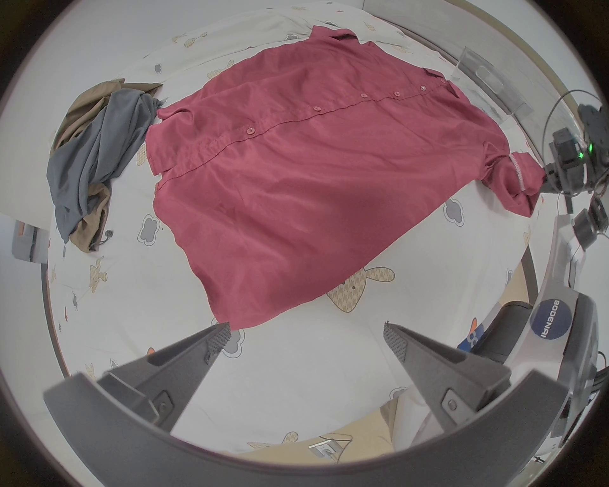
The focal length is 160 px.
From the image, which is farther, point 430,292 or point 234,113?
point 234,113

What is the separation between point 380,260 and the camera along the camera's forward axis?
0.562 ft

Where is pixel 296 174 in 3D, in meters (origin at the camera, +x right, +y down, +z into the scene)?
(-0.009, -0.081, 0.181)

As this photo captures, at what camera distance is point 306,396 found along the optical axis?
0.475ft

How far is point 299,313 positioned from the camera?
0.161 meters

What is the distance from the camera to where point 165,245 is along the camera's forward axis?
0.573ft

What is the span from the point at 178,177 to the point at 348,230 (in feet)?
0.757

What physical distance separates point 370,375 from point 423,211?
20.7 centimetres

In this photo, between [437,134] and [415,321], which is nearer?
[415,321]

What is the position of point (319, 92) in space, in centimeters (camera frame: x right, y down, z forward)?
(2.5, -25.8, 21.7)

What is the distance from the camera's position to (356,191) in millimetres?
181

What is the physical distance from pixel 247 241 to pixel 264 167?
93mm

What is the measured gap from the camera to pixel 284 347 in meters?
0.155

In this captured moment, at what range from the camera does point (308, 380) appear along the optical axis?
0.148m

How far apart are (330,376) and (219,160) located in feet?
0.961

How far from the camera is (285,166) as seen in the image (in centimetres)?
18.5

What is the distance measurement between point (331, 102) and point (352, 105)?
0.035m

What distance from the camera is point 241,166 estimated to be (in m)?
0.186

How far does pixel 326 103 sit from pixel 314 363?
35.8 centimetres

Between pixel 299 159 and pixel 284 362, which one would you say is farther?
pixel 299 159

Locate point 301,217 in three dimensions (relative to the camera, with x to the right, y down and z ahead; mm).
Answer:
(-3, -28, 171)
